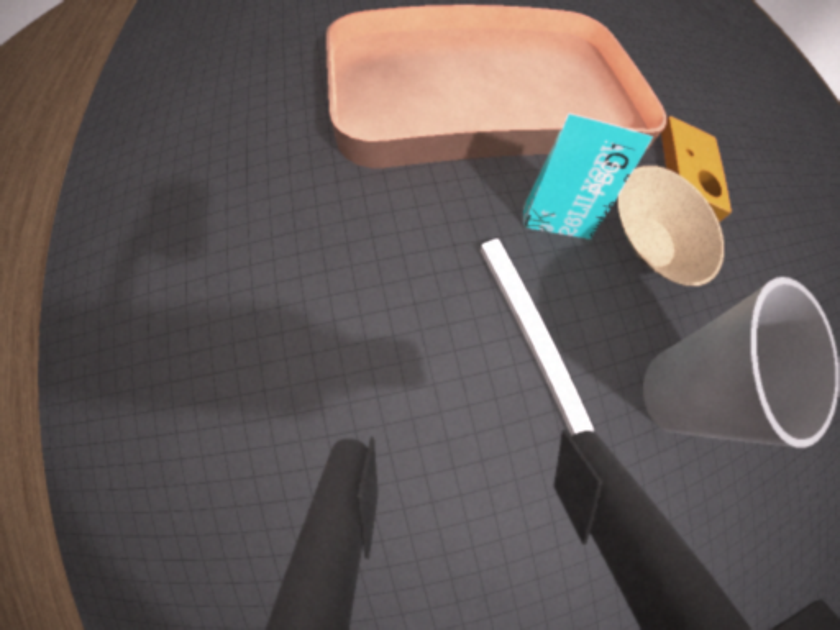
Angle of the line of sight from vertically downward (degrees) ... 16
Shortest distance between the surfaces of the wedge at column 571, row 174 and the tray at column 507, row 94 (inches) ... 1.6
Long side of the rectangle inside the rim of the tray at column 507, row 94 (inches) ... 9.3
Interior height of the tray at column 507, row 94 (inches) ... 0.9
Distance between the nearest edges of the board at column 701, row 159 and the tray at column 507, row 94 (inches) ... 0.4
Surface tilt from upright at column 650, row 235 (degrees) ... 90
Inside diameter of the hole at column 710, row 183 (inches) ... 1.0
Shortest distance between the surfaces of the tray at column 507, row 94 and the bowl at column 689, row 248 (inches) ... 1.4
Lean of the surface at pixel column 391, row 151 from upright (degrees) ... 0
